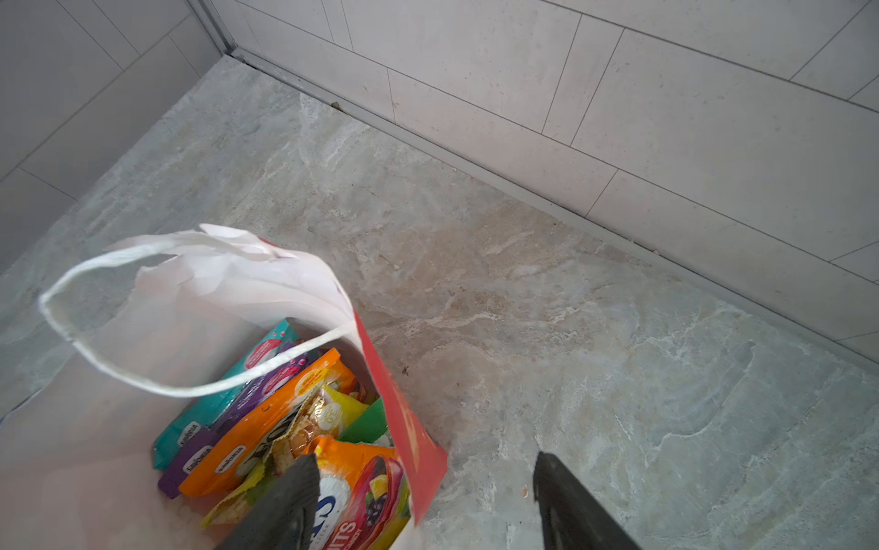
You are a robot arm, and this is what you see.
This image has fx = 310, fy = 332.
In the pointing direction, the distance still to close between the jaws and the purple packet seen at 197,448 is 10 centimetres.
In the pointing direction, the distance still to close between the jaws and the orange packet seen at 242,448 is 10 centimetres.
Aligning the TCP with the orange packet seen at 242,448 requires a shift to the left.
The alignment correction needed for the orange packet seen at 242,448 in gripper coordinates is 14 centimetres left and 12 centimetres down.
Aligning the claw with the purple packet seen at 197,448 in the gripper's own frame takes 17 centimetres left and 11 centimetres down.
